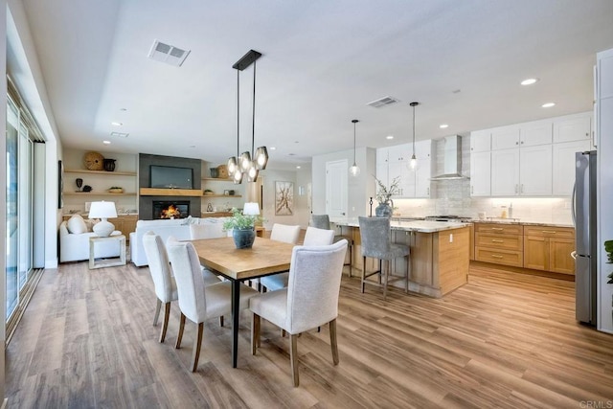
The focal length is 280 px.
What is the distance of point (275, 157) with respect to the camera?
27.7 feet

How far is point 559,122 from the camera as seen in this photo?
4.44 m

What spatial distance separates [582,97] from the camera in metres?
3.62

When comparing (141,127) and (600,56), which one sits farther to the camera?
(141,127)

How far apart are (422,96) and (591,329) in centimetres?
294

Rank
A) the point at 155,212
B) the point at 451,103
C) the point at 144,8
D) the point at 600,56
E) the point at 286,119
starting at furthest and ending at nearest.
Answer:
1. the point at 155,212
2. the point at 286,119
3. the point at 451,103
4. the point at 600,56
5. the point at 144,8

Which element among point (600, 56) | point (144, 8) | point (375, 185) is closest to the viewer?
point (144, 8)

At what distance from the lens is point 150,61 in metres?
2.75

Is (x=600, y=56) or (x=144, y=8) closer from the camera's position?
(x=144, y=8)

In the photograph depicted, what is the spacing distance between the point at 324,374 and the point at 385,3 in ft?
8.45

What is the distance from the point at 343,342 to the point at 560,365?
158 centimetres

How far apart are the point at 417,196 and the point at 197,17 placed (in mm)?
5443

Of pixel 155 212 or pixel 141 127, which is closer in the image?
pixel 141 127

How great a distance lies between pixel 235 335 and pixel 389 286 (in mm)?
2534

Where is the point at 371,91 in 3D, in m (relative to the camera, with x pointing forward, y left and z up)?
(3.43, -0.78, 1.37)

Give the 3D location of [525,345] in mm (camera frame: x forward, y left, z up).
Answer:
(2361, -1827, -1175)

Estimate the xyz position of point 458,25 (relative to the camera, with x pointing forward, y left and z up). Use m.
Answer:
(2.14, -1.15, 1.36)

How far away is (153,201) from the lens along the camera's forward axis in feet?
27.0

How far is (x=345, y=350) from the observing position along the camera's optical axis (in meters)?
2.28

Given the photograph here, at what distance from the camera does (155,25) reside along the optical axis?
7.15 ft

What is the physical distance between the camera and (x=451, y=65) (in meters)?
2.77

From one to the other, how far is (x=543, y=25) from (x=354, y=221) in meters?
3.26

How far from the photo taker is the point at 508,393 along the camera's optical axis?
177 cm
